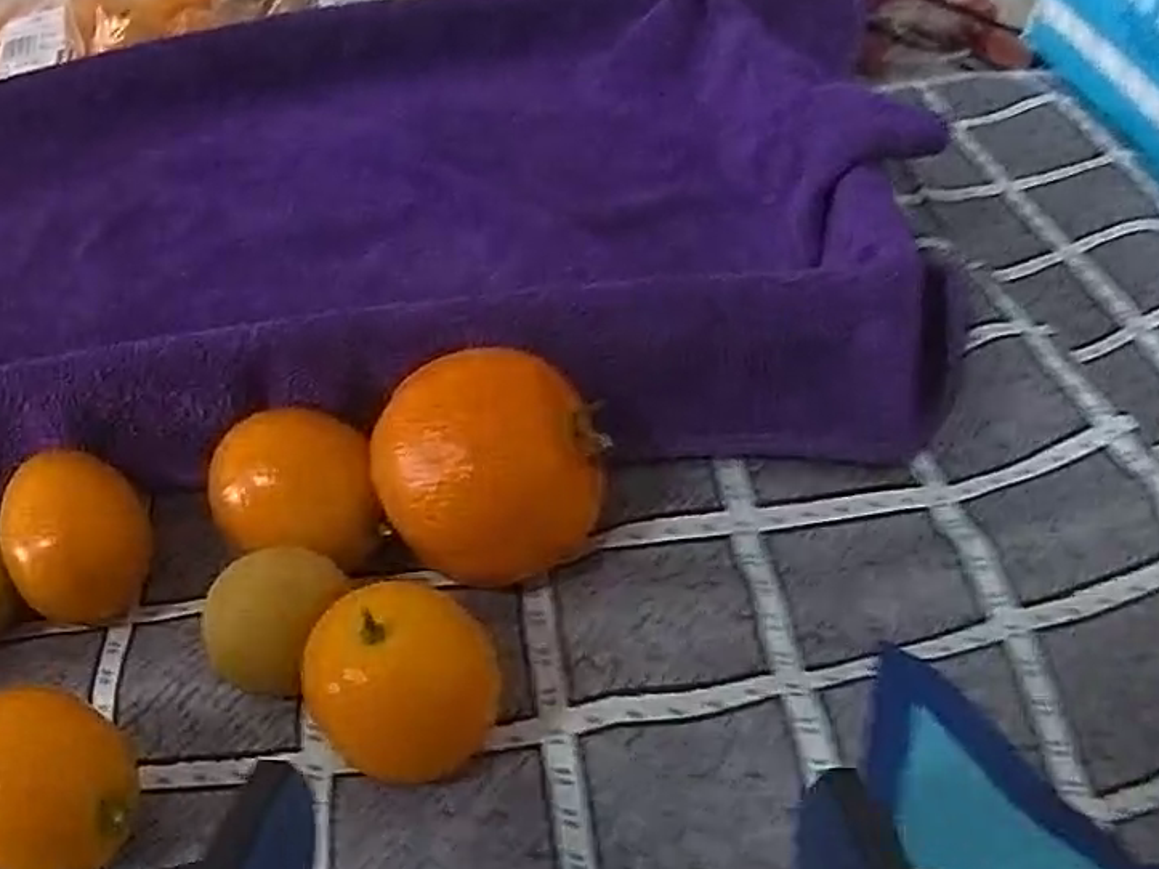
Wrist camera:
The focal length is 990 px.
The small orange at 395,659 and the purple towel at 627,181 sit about 182 mm from each other.
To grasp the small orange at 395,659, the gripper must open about 32 mm.
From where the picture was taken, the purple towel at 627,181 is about 275 mm away.
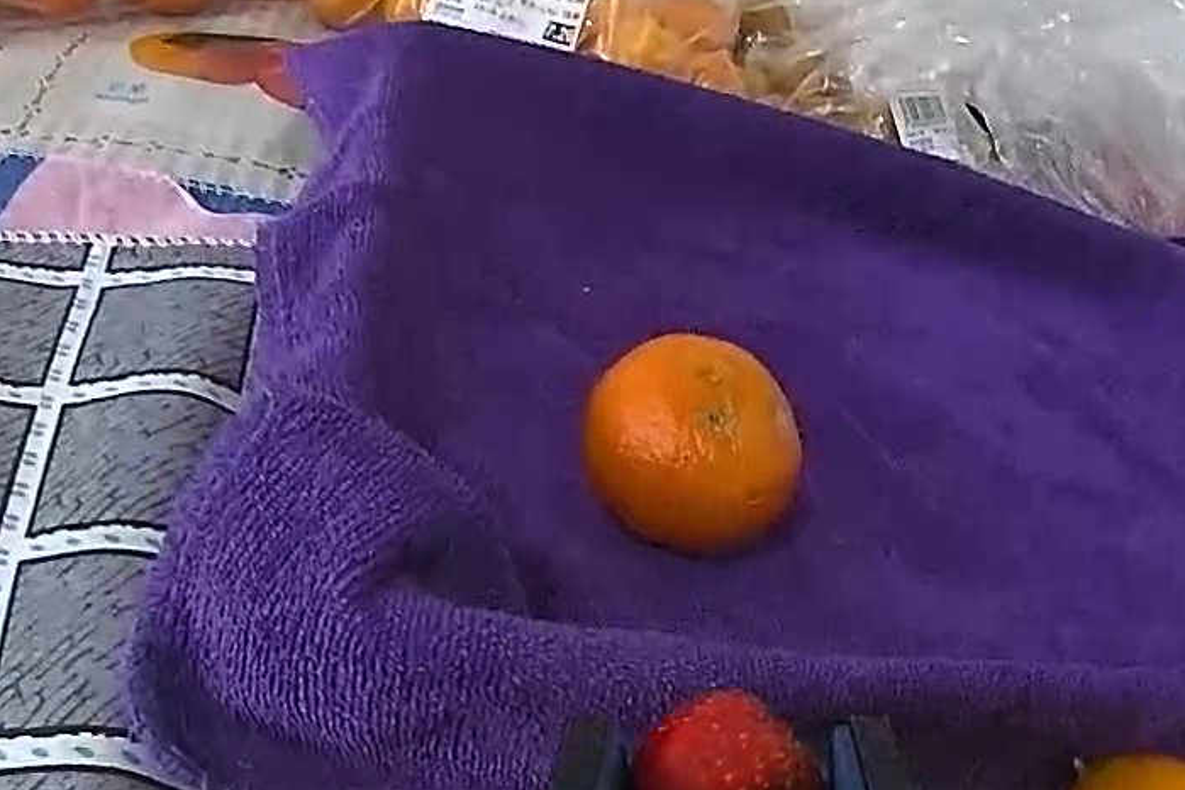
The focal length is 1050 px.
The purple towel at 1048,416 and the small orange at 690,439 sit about 151 mm from each other.
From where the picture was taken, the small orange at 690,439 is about 185 mm away.
